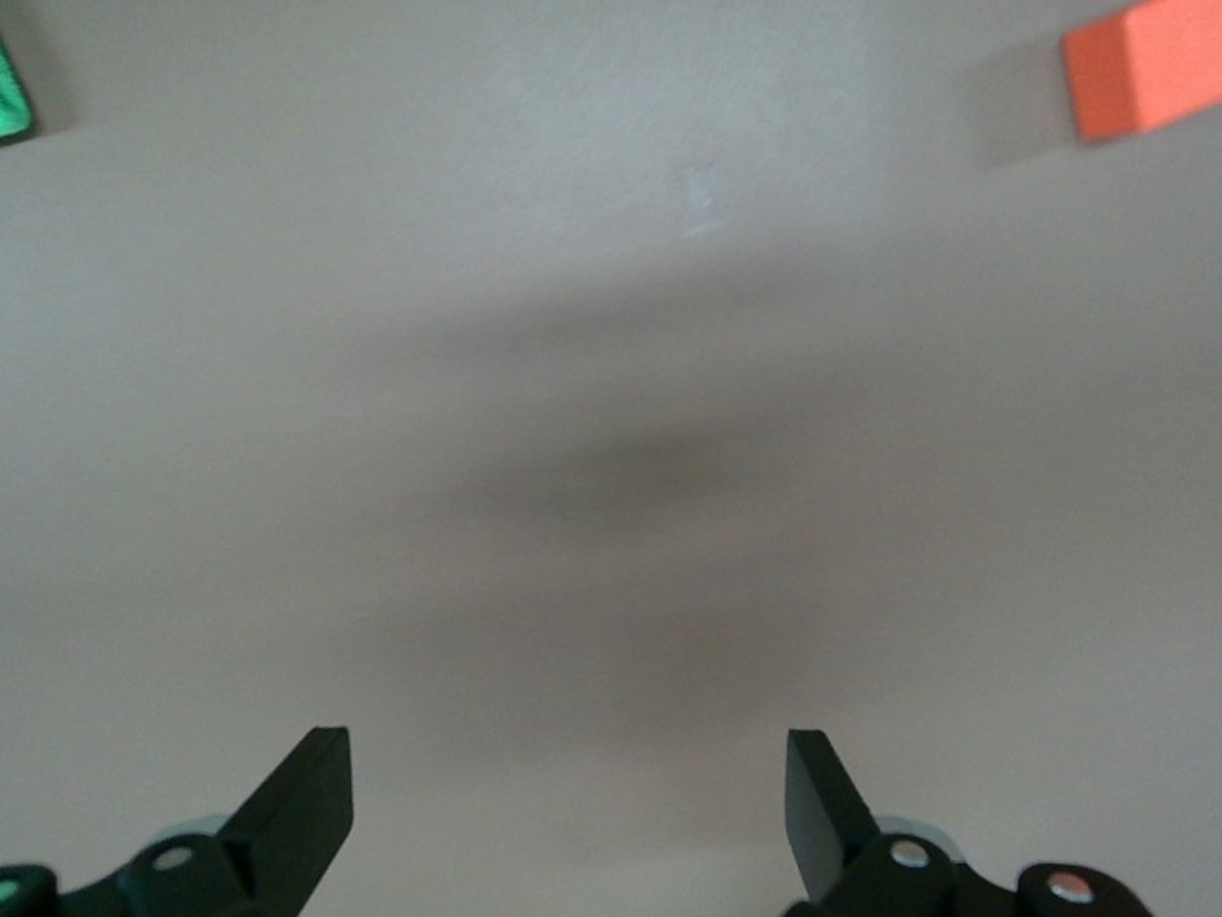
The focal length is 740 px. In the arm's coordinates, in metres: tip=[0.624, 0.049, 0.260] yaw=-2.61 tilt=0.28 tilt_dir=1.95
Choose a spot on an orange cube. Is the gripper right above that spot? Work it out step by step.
Orange cube: at (1142, 65)
Spot straight below the gripper: (617, 406)
Gap right in the picture ≈ 0.225 m
Gap up in the picture ≈ 0.160 m
Picture right, in the arm's axes = (cos(yaw), sin(yaw)) = (cos(-2.61), sin(-2.61)) = (-0.862, -0.507)
Picture up, in the arm's axes = (-sin(yaw), cos(yaw)) = (0.507, -0.862)
Move = gap right × picture right + gap up × picture up = 0.225 × (-0.862, -0.507) + 0.160 × (0.507, -0.862) = (-0.113, -0.252) m
Target = tip + move = (0.624, 0.049) + (-0.113, -0.252) = (0.511, -0.203) m
Length of the move = √((-0.113)² + (-0.252)²) = 0.276 m
Lined up (within 0.02 m)? 0.276 ≥ 0.02, so no
